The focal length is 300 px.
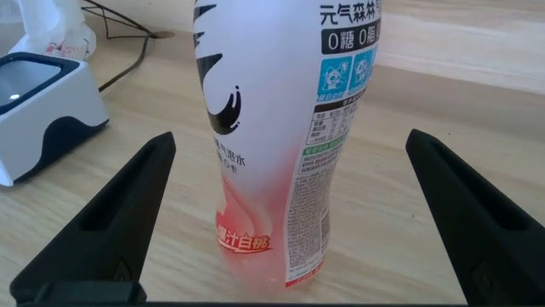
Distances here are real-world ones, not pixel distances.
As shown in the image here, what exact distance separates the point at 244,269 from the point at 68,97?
23.4cm

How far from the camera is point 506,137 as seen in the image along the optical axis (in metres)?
0.313

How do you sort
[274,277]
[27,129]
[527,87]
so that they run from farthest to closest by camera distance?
1. [527,87]
2. [27,129]
3. [274,277]

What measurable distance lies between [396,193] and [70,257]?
0.773ft

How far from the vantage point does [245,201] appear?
0.132 m

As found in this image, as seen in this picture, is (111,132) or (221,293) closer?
(221,293)

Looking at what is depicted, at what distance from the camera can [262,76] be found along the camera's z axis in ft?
0.290

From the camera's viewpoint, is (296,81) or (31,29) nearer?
(296,81)

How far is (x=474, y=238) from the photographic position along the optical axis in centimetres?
8.2

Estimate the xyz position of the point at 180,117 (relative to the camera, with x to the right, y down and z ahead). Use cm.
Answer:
(-10.3, -4.0, 33.8)

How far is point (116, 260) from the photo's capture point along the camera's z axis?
7.4 cm

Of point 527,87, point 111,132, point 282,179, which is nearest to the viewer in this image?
point 282,179

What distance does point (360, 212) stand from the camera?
9.25 inches

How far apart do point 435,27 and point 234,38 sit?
0.389 m

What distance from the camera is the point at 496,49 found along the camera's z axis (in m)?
0.369

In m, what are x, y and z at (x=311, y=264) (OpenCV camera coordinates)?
(0.021, 0.060, 0.162)

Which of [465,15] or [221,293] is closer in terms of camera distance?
[221,293]

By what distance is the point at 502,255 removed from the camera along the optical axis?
0.235 feet

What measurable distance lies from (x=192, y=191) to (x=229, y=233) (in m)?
0.107

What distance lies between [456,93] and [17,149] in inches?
18.49

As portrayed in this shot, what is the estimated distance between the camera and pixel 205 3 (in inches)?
3.47

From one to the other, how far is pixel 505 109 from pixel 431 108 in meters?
0.087

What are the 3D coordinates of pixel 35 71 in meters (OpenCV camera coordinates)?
(-0.221, -0.076, 0.279)
